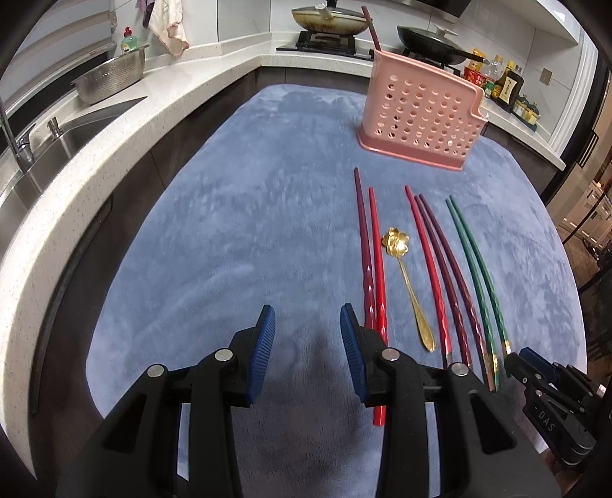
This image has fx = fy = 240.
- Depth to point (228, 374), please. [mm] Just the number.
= 69
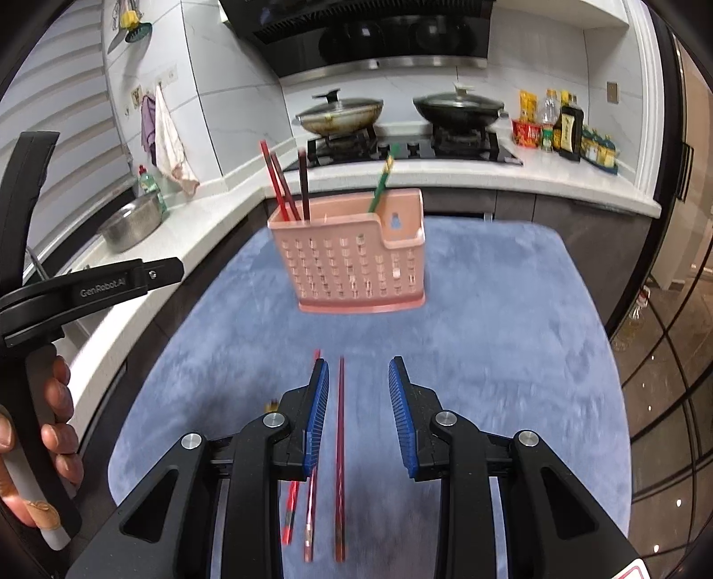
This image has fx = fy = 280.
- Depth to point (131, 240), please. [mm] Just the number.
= 630
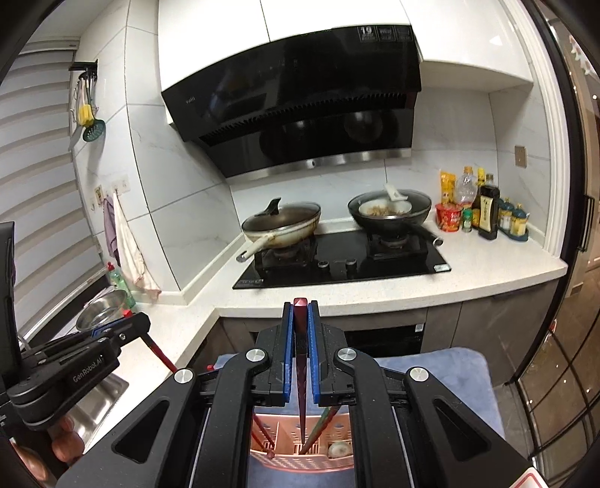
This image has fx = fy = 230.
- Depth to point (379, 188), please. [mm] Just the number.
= 1023
